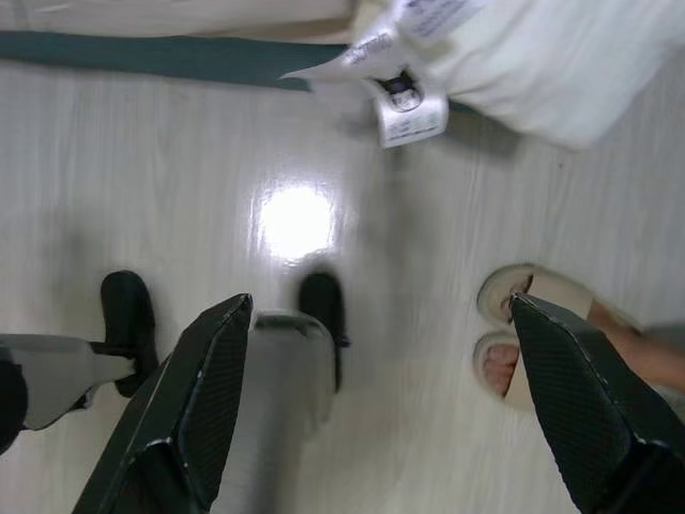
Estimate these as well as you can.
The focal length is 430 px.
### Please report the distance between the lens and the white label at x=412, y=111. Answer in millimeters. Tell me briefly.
The range from the camera to the white label at x=412, y=111 is 279 millimeters.

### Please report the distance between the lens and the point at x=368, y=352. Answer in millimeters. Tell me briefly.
The range from the camera to the point at x=368, y=352 is 657 millimeters.

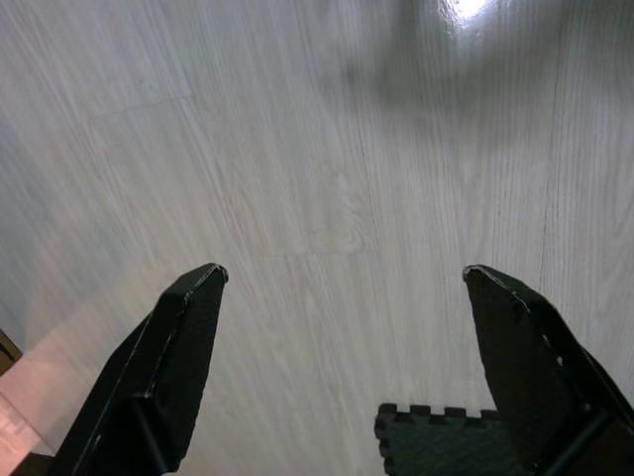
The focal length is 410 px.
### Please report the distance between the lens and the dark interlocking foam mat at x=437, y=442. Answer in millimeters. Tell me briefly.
The range from the camera to the dark interlocking foam mat at x=437, y=442 is 666 millimeters.

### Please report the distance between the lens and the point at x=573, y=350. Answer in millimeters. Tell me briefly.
The range from the camera to the point at x=573, y=350 is 71 millimeters.

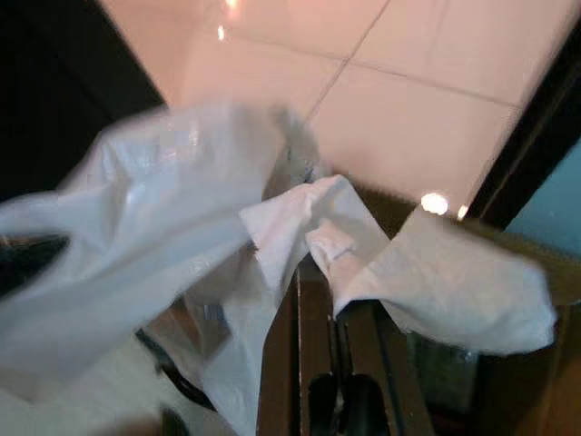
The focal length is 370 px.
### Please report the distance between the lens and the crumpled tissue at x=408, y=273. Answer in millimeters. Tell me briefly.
The range from the camera to the crumpled tissue at x=408, y=273 is 82 millimeters.

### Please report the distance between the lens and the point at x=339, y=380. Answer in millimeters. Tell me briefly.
The range from the camera to the point at x=339, y=380 is 67 millimeters.

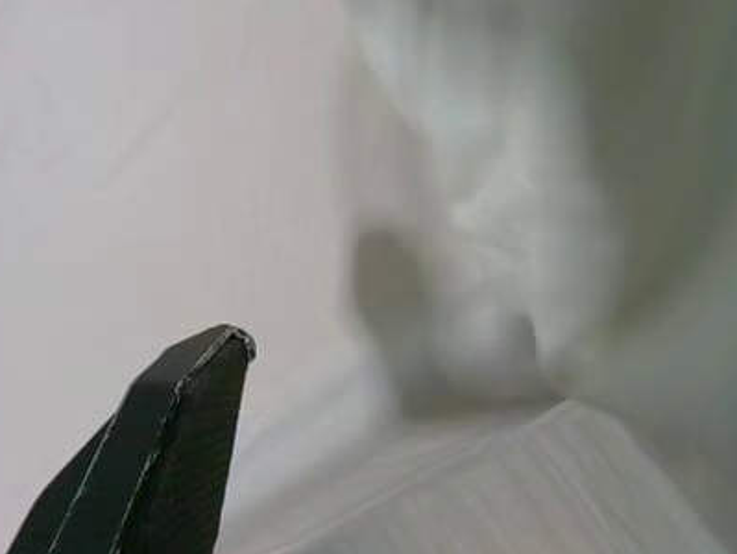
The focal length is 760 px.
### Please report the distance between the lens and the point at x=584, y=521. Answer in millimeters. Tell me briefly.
The range from the camera to the point at x=584, y=521 is 688 millimeters.

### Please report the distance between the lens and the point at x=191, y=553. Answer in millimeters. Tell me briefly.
The range from the camera to the point at x=191, y=553 is 83 millimeters.

